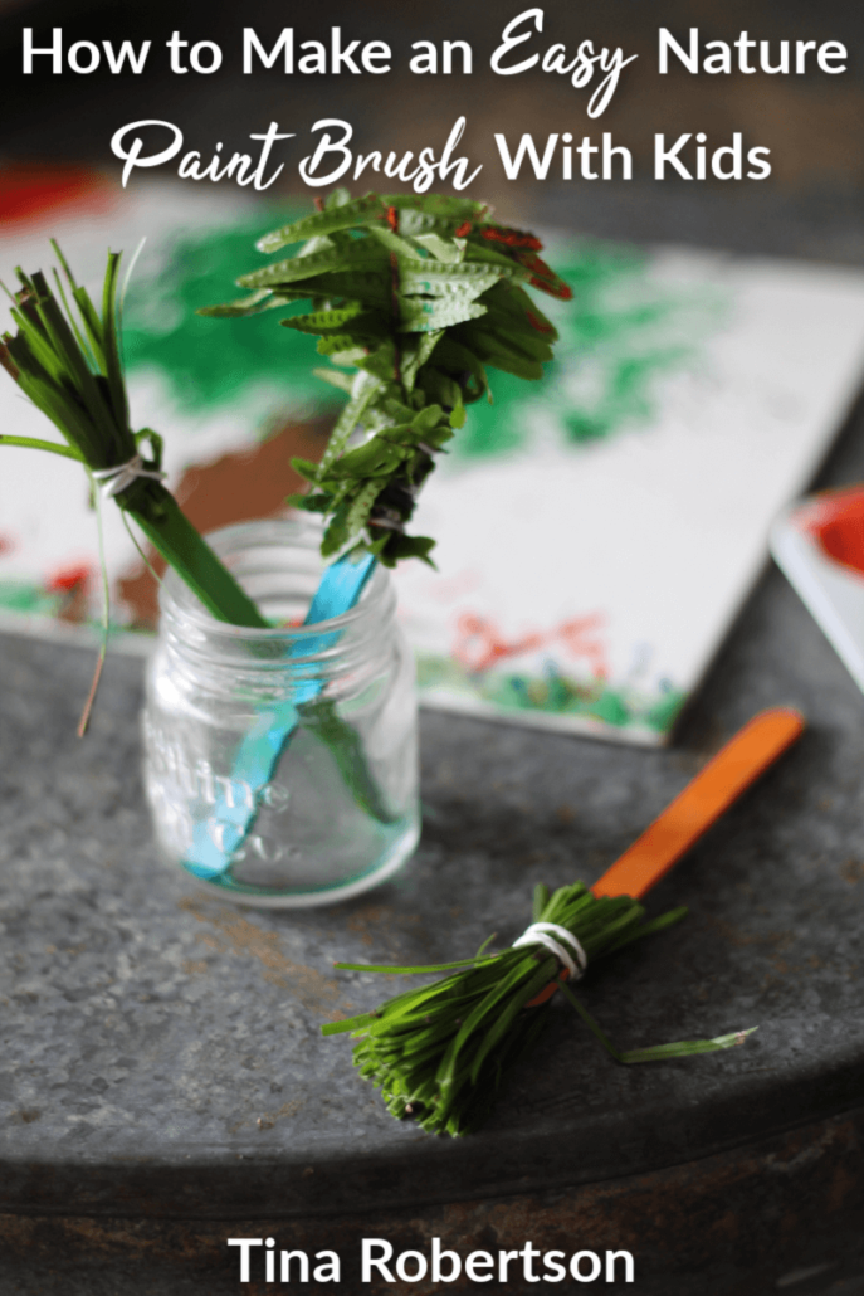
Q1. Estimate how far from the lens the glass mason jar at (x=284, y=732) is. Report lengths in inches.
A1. 16.9 in

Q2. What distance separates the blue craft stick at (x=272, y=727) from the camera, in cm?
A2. 43.0 cm

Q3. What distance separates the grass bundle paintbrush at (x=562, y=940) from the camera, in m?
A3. 0.417 m

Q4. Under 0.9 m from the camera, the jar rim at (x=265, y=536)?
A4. Yes

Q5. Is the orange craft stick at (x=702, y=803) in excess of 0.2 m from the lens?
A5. Yes

